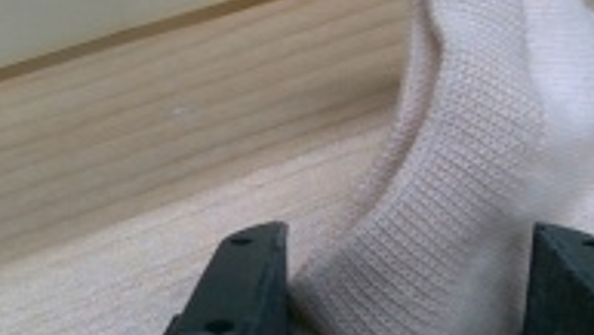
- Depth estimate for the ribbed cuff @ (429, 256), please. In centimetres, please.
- 8.6 cm
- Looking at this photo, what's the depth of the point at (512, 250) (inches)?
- 3.6 in
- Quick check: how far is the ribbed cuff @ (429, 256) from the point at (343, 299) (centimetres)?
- 1.3 cm
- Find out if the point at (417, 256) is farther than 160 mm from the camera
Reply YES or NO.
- NO
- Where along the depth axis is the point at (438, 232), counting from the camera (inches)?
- 3.4 in
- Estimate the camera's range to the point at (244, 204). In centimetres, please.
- 12.5 cm
